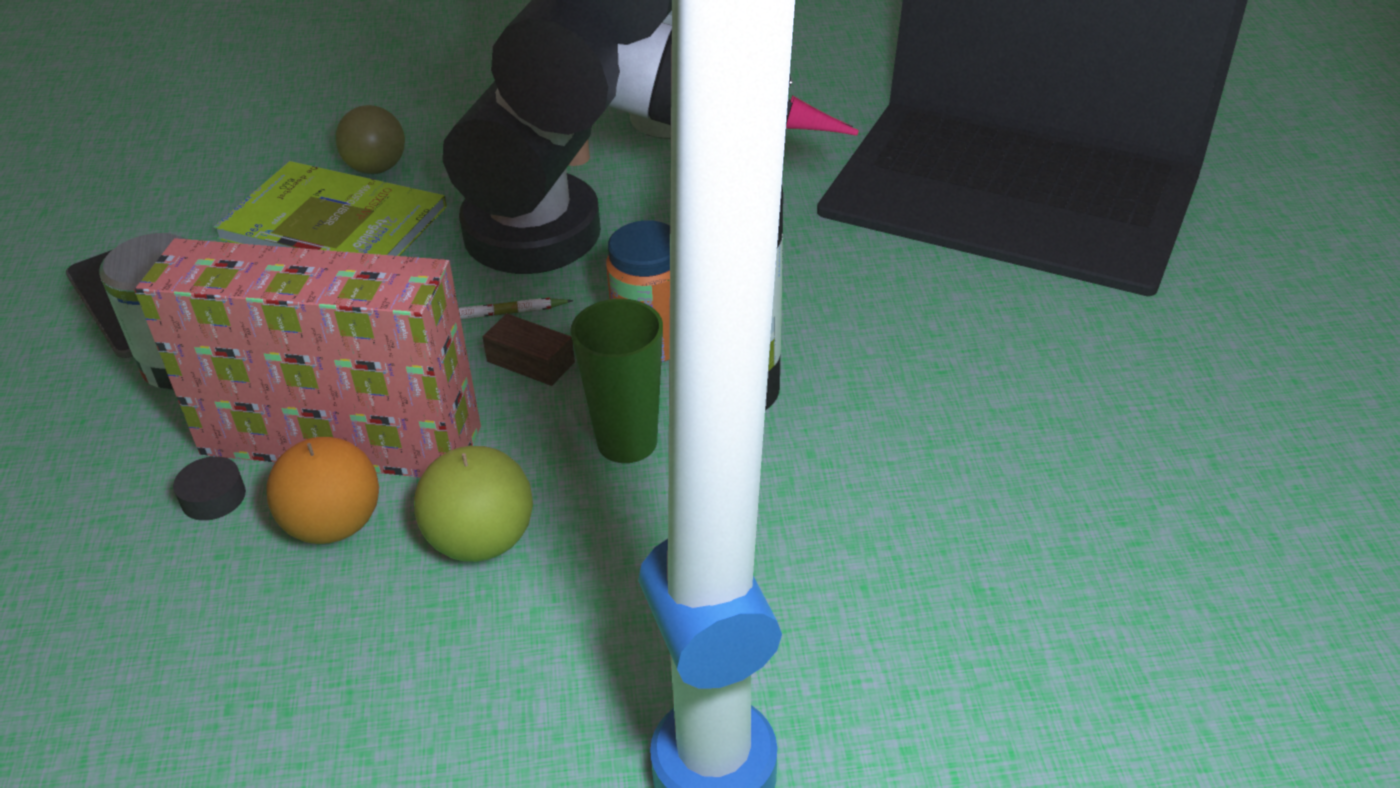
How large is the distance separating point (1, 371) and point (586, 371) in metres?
0.529

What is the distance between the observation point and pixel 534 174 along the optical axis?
1113mm

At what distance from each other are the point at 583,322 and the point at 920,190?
0.432 m

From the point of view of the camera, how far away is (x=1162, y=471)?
3.224 feet

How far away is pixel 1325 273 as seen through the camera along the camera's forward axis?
1.154 m

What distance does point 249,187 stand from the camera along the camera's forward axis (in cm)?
130.4

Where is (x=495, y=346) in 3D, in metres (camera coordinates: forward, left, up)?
(1.076, 0.167, 0.039)

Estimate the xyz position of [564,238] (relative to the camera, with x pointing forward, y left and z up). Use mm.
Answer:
(1170, 120, 138)

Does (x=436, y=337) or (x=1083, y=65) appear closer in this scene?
(x=436, y=337)

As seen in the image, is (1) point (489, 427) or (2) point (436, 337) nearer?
(2) point (436, 337)

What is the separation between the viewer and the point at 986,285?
1155 mm

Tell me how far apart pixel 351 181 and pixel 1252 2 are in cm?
104.5

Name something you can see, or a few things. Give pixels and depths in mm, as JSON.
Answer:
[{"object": "pen", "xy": [510, 307], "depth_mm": 1137}, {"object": "cup", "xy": [621, 377], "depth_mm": 935}]

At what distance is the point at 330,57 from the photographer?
1500 mm

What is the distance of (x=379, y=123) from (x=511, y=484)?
0.523 meters

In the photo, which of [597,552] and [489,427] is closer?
[597,552]

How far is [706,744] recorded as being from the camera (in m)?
0.742

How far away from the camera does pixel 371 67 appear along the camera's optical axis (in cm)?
148.0
